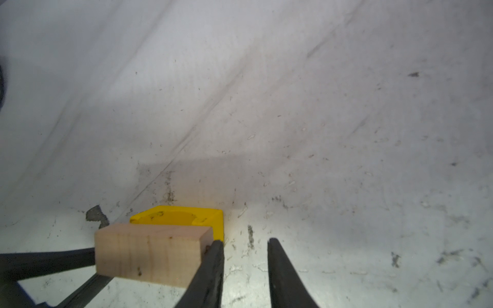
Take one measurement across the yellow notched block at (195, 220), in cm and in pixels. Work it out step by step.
Real size ≈ 6.1 cm
Opposite edges: (146, 210), (223, 226)
Apparent size = √((223 - 146)² + (226 - 210)²) = 79 px
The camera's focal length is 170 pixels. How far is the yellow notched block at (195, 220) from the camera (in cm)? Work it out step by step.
Distance from the camera = focal length × real size / apparent size = 170 × 6.1 / 79 = 13.1 cm
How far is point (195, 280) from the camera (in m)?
0.07
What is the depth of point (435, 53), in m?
0.09
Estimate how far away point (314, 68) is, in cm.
11.2
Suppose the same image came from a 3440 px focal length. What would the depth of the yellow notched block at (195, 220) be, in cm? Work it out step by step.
Distance from the camera = focal length × real size / apparent size = 3440 × 6.1 / 79 = 265.6 cm
